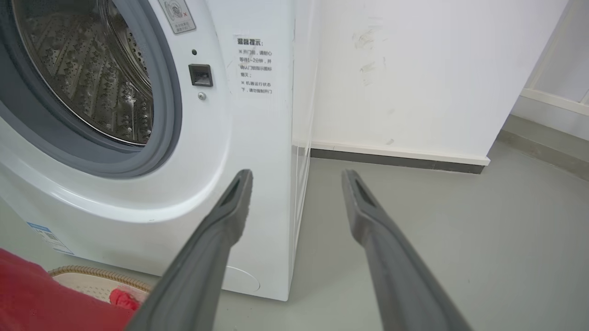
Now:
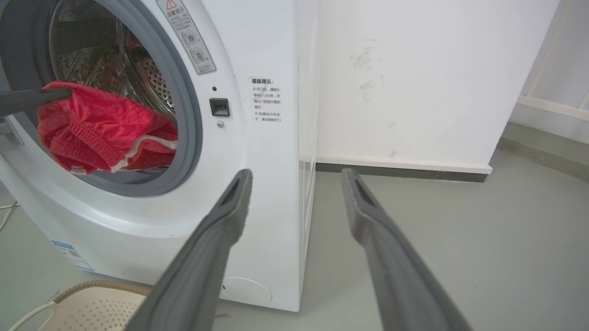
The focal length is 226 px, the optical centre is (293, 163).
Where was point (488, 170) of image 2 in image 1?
[486, 161]
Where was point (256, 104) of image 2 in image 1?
[242, 70]
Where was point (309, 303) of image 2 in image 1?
[298, 292]
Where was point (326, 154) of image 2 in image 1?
[322, 139]
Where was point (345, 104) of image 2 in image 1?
[344, 87]
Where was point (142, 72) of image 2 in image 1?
[126, 43]
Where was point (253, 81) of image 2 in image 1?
[239, 41]
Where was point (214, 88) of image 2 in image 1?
[194, 51]
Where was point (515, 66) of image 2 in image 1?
[523, 54]
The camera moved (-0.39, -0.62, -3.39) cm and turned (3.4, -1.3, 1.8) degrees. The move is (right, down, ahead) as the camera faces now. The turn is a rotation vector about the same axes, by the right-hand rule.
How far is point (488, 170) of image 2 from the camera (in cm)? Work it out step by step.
Same point in image 1: (486, 161)
Lens distortion: too large to triangulate
Estimated depth ≈ 83.6 cm
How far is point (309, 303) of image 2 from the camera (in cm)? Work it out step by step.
Same point in image 1: (298, 292)
Lens distortion: small
Without the rotation = (298, 292) rotated by (-3.4, 1.3, -1.8) degrees = (308, 310)
Shift in y = 310 − 303 = 7 px, too small to triangulate
Estimated depth ≈ 53.8 cm
